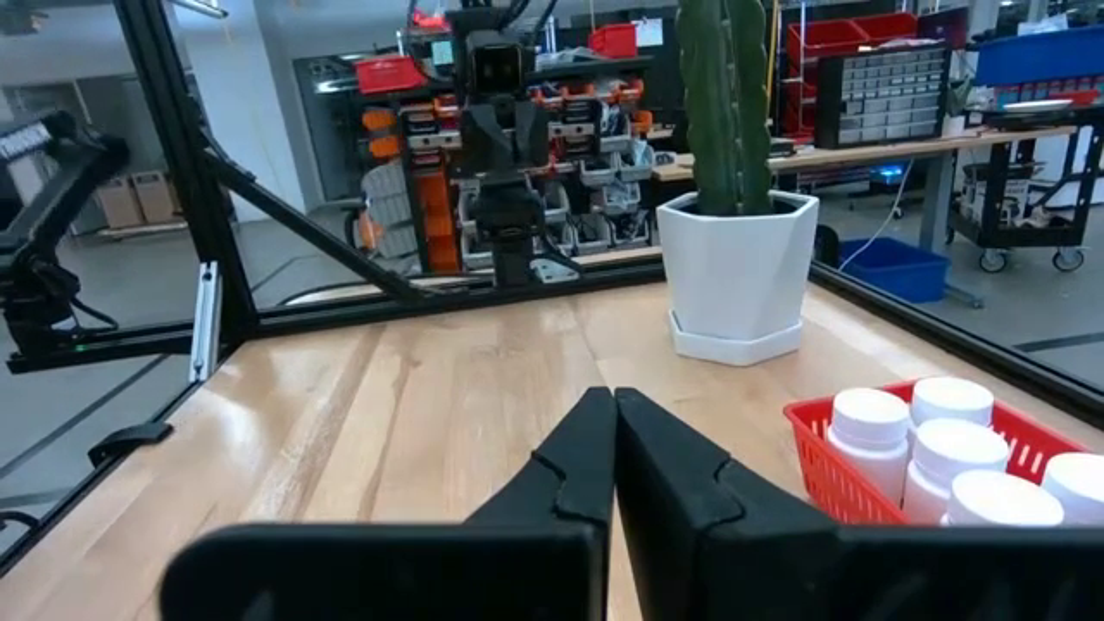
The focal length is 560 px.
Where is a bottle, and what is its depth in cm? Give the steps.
Position in the image: (959, 447)
Edge pixels: (904, 493), (986, 428)
Size in pixels = √((986 - 904)² + (493 - 428)²) = 105 px
Physical size ≈ 5.0 cm
Depth = focal length · physical size / size in pixels = 560 · 5.0 / 105 = 26.7 cm
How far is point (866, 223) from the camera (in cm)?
341.9
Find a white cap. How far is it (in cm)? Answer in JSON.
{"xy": [997, 499], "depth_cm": 22.5}
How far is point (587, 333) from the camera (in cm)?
62.0
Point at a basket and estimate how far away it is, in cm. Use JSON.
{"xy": [846, 494], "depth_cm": 28.6}
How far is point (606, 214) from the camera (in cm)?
244.6
